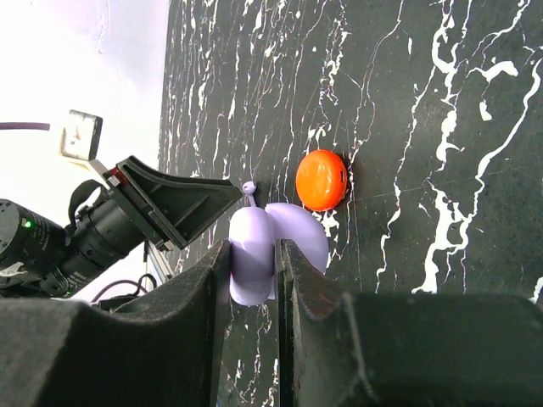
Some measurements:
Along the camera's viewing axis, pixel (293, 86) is 0.321 m out.
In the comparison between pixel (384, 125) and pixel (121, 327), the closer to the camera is pixel (121, 327).
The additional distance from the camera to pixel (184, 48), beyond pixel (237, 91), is 0.181 m.
